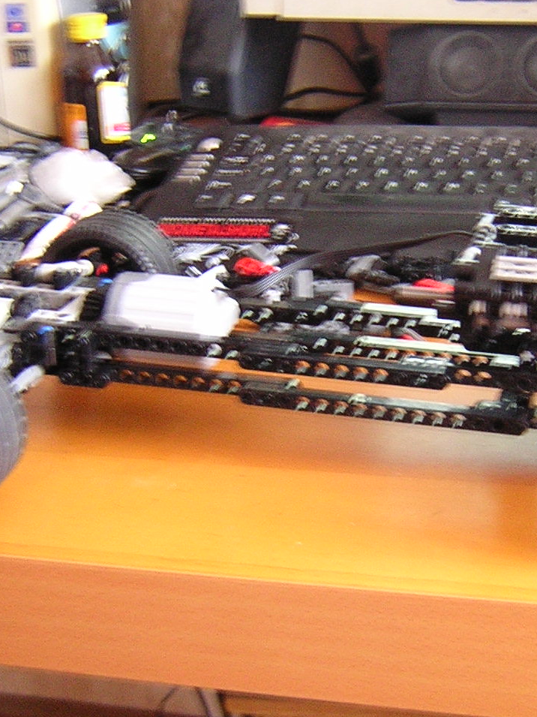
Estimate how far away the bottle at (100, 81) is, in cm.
101.3
